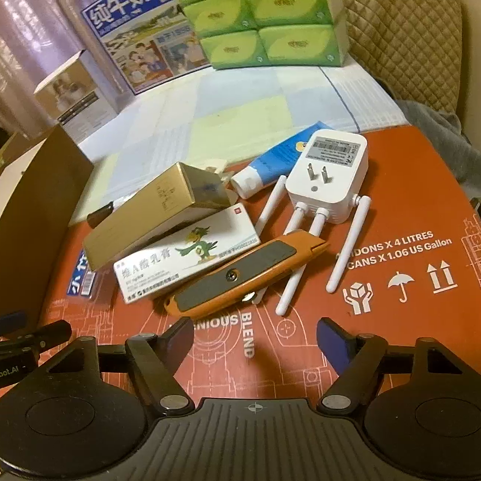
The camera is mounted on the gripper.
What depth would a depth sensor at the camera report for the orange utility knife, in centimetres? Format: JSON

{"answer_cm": 20.8}

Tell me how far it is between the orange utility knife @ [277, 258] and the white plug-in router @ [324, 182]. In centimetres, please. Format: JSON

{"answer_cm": 7.7}

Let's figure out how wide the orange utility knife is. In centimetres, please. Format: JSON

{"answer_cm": 3.0}

